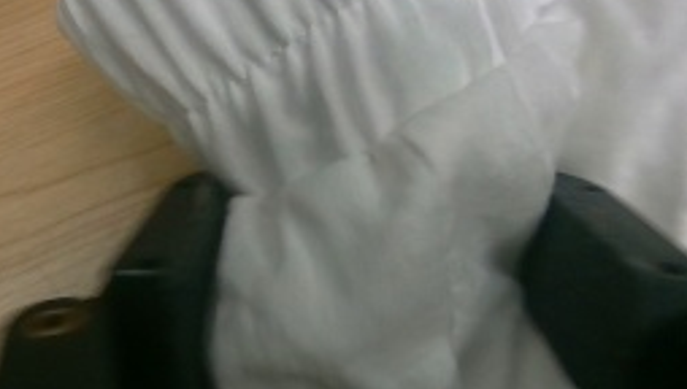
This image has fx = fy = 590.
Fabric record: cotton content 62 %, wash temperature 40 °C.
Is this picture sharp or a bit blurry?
The picture is rather blurry and soft, with little fine detail.
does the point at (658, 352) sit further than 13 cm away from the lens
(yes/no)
No
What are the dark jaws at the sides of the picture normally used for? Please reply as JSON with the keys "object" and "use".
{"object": "gripper jaws", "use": "grasping and holding things"}
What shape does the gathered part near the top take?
It is bunched into a row of narrow, wavy ridges.
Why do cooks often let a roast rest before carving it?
Resting helps the meat hold on to its juices when it is cut.
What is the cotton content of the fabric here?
62 %
